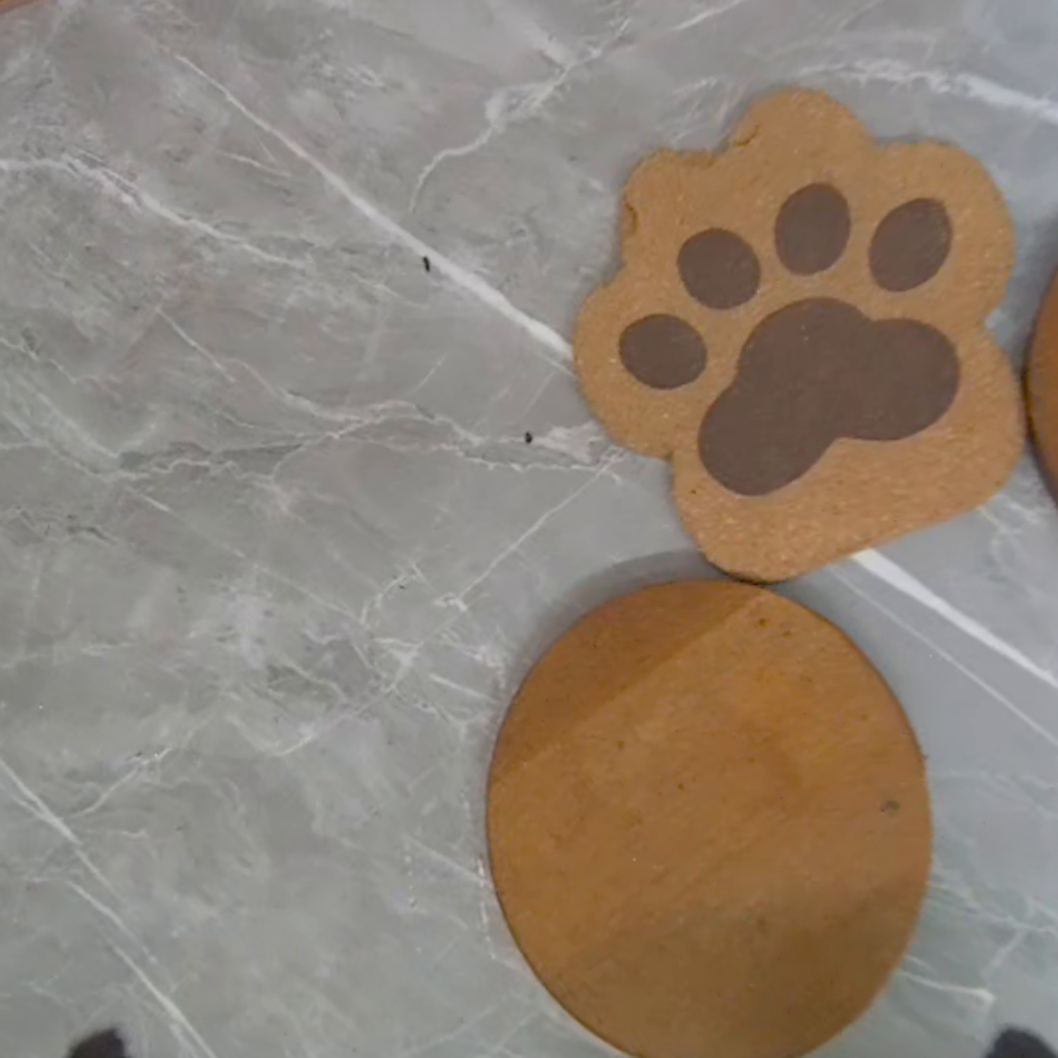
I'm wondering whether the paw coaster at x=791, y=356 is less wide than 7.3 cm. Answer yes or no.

no

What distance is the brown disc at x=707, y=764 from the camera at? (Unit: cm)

26.4 cm or so.

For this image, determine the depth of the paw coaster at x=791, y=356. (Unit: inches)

11.1 in, roughly.

